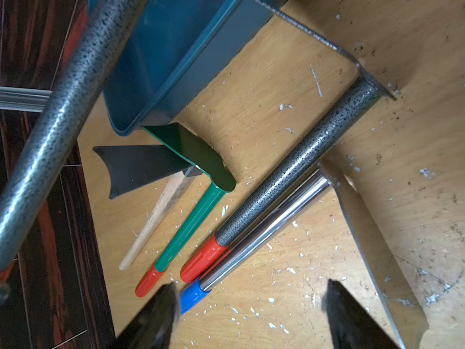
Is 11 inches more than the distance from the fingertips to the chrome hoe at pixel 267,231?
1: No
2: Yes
2
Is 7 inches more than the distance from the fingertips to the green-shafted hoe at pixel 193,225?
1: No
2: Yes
1
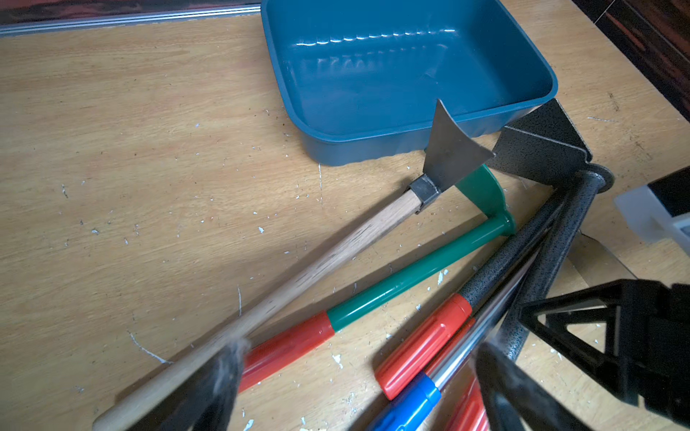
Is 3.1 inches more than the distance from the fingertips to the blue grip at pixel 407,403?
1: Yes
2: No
2
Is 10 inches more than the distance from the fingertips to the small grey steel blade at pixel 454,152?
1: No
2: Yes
2
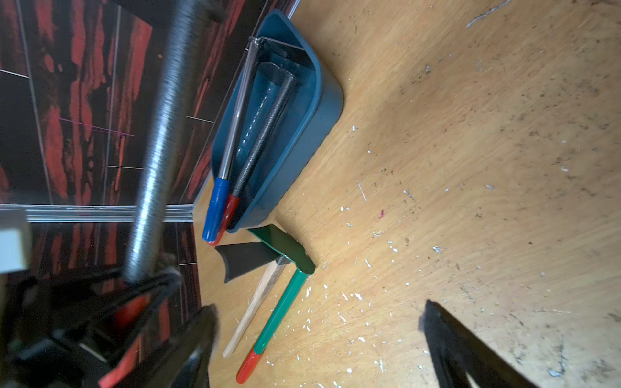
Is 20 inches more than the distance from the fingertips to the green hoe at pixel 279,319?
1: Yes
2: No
1
